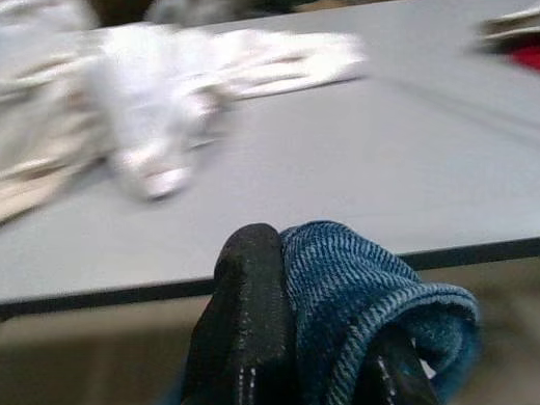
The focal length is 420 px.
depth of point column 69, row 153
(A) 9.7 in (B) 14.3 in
(B) 14.3 in
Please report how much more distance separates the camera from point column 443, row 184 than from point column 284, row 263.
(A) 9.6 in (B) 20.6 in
(A) 9.6 in
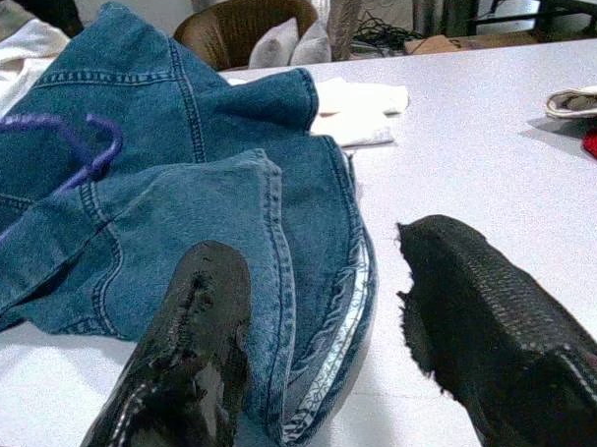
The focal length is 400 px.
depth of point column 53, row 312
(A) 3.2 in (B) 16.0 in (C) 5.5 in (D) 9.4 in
(D) 9.4 in
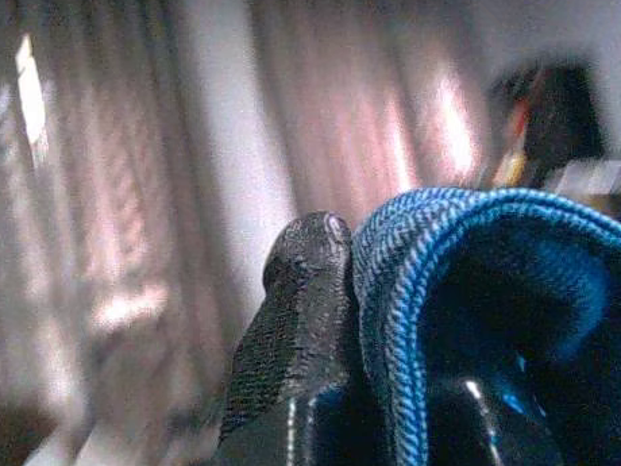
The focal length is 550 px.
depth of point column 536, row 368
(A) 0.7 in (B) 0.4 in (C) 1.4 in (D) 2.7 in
(D) 2.7 in
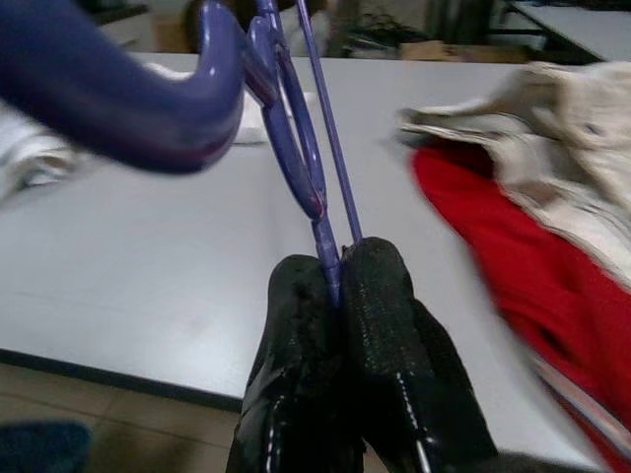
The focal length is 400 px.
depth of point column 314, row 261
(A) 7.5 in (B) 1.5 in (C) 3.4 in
(C) 3.4 in
